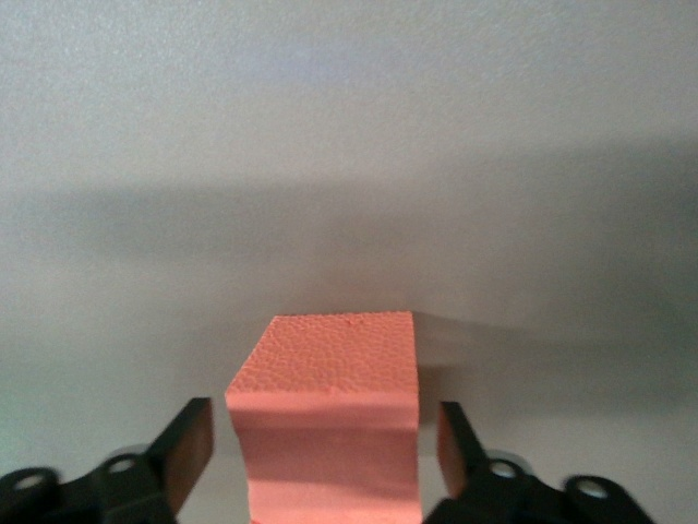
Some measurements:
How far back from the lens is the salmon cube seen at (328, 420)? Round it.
0.13 m.
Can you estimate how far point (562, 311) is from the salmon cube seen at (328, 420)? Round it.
0.10 m.
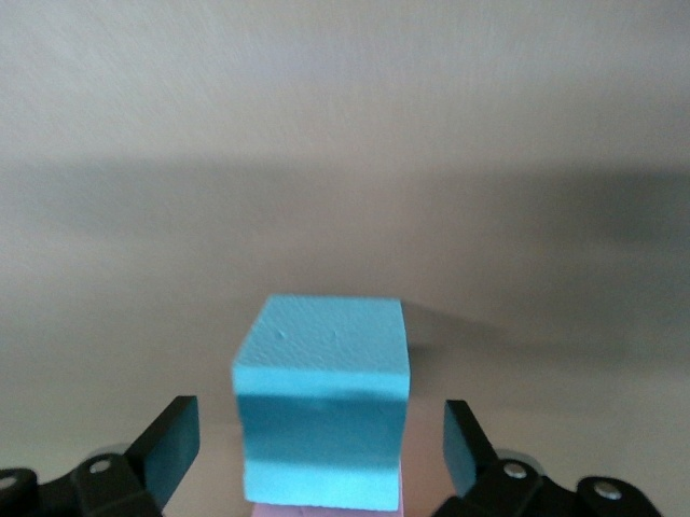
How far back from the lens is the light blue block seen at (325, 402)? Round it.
0.14 m.
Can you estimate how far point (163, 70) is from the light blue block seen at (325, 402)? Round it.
0.14 m.
